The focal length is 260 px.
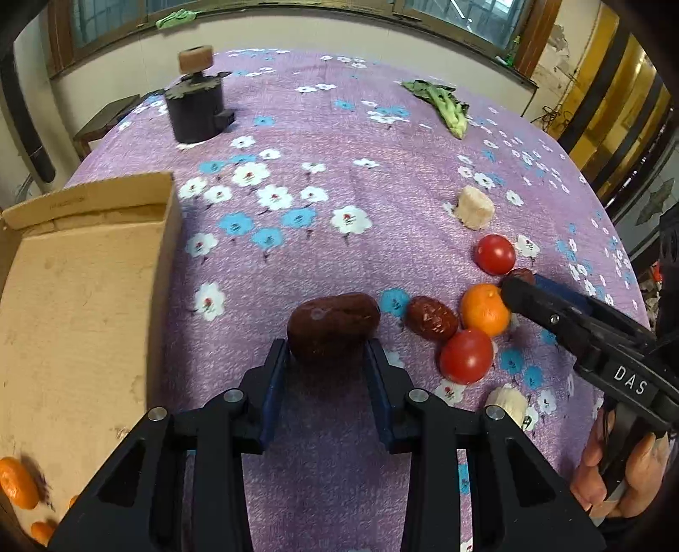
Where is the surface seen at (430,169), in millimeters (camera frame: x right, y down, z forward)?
(98, -103, 217)

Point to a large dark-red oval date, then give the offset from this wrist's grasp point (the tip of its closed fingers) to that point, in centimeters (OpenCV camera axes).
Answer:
(333, 326), offset (0.3, -1.5, -2.1)

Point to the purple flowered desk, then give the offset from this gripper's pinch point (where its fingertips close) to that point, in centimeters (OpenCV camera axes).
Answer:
(340,170), offset (1.1, -12.0, 6.5)

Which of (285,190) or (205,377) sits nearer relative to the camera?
(205,377)

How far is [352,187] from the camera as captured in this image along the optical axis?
0.187 meters

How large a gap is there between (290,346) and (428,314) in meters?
0.071

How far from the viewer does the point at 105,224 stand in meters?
0.136

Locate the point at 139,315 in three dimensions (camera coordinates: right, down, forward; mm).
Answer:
(-105, 21, 118)

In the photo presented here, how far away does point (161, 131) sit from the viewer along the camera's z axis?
20.2 cm

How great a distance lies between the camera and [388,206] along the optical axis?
18.2 cm

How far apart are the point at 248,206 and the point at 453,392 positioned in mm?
172

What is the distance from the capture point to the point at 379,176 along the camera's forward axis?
0.198 meters

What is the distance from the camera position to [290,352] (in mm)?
125

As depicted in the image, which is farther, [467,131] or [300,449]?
[467,131]

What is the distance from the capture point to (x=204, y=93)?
166 mm

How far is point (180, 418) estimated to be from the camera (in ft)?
0.223

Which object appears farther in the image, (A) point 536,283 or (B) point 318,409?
(A) point 536,283

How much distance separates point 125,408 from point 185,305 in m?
0.069

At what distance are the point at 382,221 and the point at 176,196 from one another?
13.4 centimetres
